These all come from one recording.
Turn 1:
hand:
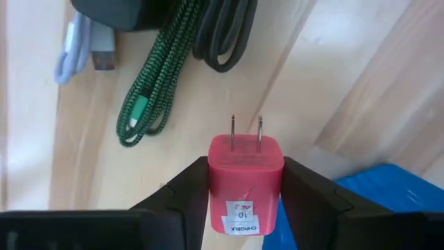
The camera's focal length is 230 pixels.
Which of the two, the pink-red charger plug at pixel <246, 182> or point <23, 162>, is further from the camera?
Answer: point <23, 162>
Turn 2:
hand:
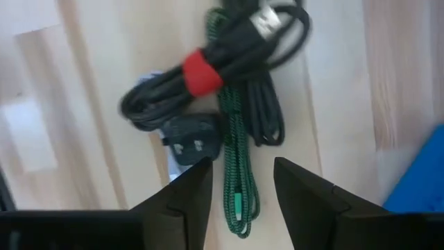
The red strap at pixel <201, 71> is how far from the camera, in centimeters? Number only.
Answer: 12.9
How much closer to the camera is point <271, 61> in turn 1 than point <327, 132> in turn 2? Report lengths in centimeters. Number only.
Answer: 4.3
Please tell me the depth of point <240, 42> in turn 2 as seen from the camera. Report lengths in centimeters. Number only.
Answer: 12.5
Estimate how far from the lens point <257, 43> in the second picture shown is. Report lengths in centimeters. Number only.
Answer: 12.5
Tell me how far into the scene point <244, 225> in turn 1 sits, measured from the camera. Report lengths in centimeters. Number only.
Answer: 9.8
